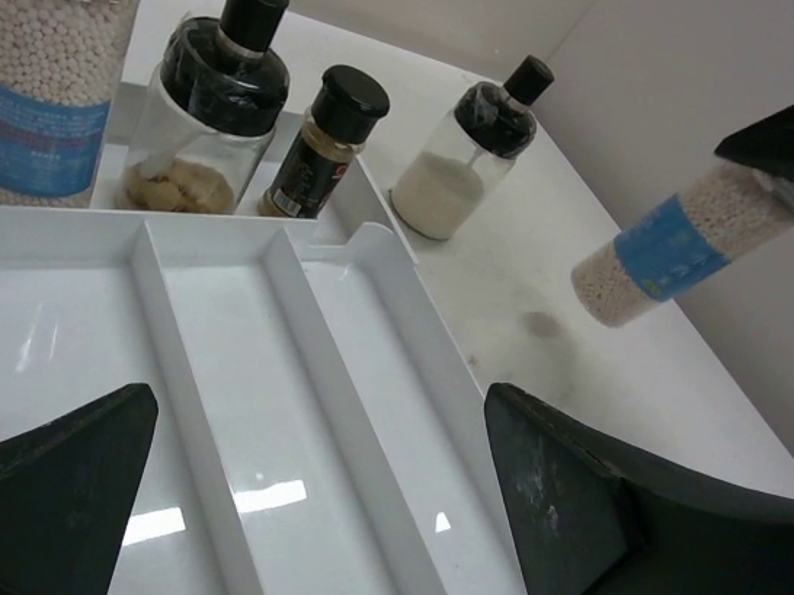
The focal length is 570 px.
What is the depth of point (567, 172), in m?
0.708
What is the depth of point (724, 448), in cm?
50.2
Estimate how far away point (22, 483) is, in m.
0.091
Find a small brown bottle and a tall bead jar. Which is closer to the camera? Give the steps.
Small brown bottle: at (351, 101), depth ≈ 30.1 cm
Tall bead jar: at (41, 41), depth ≈ 19.6 cm
Compare the depths: 19.6 < 30.1
Answer: tall bead jar
